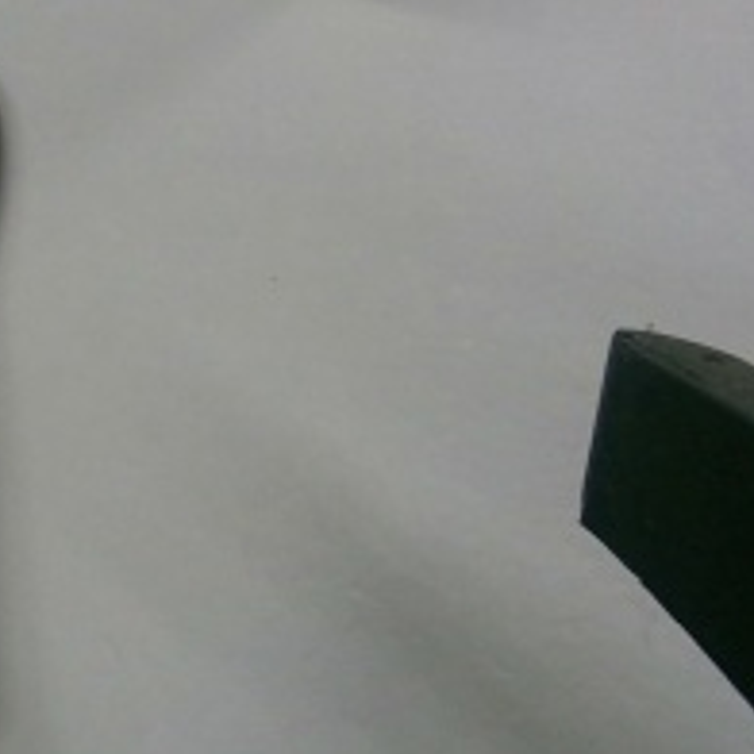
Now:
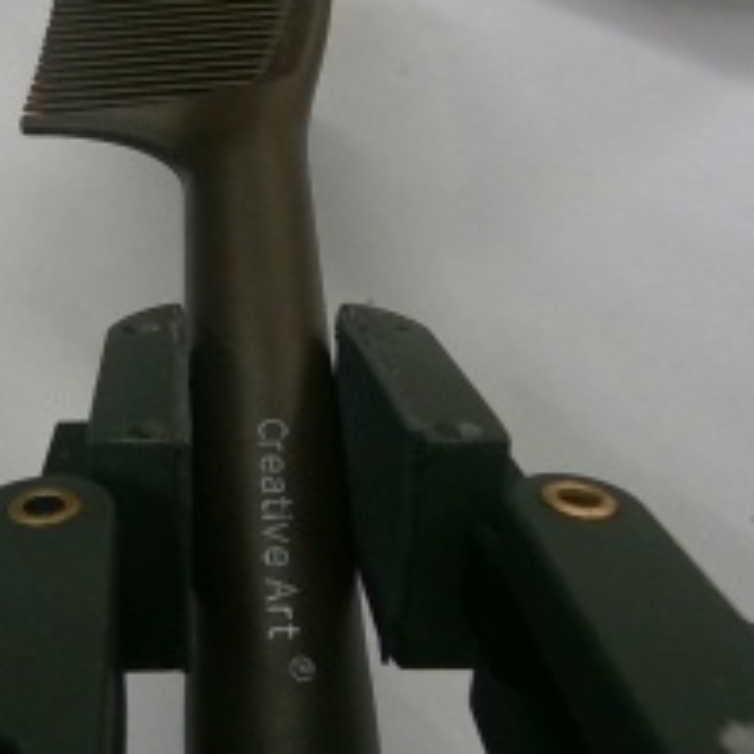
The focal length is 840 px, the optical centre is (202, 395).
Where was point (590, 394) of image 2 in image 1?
[173, 216]
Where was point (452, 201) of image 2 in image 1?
[94, 102]
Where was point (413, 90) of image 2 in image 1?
[77, 27]
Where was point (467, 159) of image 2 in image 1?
[109, 70]
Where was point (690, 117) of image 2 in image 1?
[274, 15]
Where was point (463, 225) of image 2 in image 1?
[100, 116]
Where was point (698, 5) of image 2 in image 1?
out of view
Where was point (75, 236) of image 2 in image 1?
out of view
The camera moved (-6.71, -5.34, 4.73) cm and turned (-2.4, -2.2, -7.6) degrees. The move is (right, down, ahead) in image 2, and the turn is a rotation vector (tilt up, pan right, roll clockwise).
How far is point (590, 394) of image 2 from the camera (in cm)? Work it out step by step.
In image 1: (173, 216)
Lens distortion: small
Corrected for the turn = (173, 216) rotated by (2.4, 2.2, 7.6) degrees = (232, 179)
Shift in x = 232 - 590 = -358 px
Pixels from centre = 232 - 202 = 30 px
Depth = (focal length * move right - pixels from centre * move ahead) / shift = (840 * (-6.71) - 30 * 4.73) / (-358) = (-5636.4 - 141.9) / (-358) = -5778.3 / (-358) = 16.1 cm
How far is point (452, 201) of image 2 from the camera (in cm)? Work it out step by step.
In image 1: (94, 102)
Lens distortion: small
Corrected for the turn = (94, 102) rotated by (2.4, 2.2, 7.6) degrees = (168, 53)
Shift in x = 168 - 452 = -284 px
Pixels from centre = 168 - 202 = -34 px
Depth = (focal length * move right - pixels from centre * move ahead) / shift = (840 * (-6.71) - (-34) * 4.73) / (-284) = (-5636.4 - (-160.82)) / (-284) = -5475.58 / (-284) = 19.3 cm
